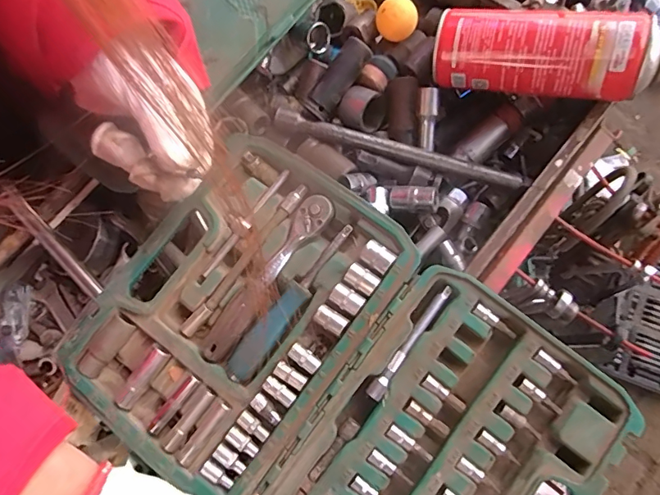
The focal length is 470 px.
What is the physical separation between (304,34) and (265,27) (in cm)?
6.4

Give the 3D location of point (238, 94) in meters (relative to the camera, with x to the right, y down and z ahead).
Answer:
(-0.088, -0.148, 0.460)

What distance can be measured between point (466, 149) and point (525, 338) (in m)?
0.181

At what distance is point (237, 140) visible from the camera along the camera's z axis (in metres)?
0.402

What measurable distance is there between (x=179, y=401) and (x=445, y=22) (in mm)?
379

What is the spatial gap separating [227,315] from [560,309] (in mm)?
279

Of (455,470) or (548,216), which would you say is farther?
(548,216)

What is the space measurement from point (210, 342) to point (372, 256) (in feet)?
0.466

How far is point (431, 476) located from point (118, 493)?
0.209 meters

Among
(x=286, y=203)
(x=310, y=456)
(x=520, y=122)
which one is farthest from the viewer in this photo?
(x=520, y=122)

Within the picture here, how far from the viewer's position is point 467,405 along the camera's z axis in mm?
354

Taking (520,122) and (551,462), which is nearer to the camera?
(551,462)

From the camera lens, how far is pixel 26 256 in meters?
0.474

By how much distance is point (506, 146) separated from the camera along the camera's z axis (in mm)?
457

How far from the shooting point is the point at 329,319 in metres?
0.358

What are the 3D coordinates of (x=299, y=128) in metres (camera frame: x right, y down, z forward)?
(-0.029, -0.116, 0.459)

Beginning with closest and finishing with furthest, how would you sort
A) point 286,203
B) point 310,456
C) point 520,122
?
point 310,456 < point 286,203 < point 520,122

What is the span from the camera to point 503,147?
0.458m

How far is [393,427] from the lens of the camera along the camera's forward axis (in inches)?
13.55

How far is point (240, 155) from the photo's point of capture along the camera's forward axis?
0.401m

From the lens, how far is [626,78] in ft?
1.175

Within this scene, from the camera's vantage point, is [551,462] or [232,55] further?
[232,55]

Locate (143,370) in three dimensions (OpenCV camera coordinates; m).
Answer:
(-0.143, 0.094, 0.363)
